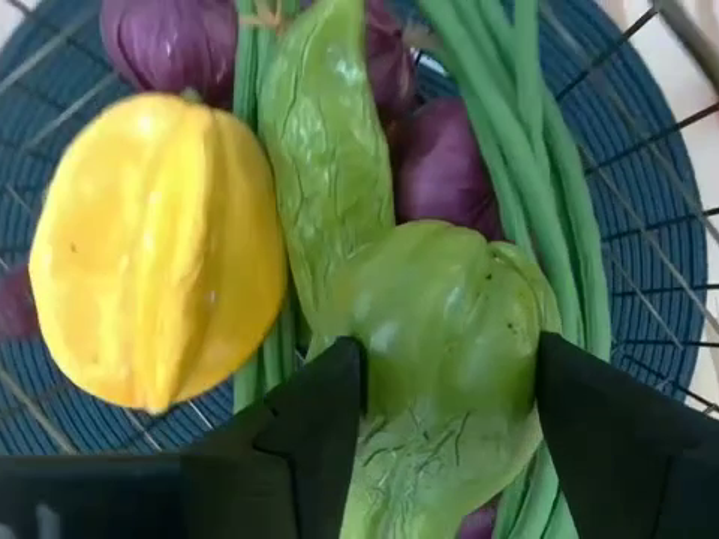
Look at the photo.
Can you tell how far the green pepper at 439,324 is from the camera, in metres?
Approximately 0.09 m.
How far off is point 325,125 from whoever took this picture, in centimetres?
Close to 13 cm.
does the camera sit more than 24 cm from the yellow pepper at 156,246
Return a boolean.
false
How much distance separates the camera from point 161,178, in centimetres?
It's roughly 14 cm from the lens.
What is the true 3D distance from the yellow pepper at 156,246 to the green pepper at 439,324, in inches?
approx 3 in
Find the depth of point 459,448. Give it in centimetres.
10 cm or so.
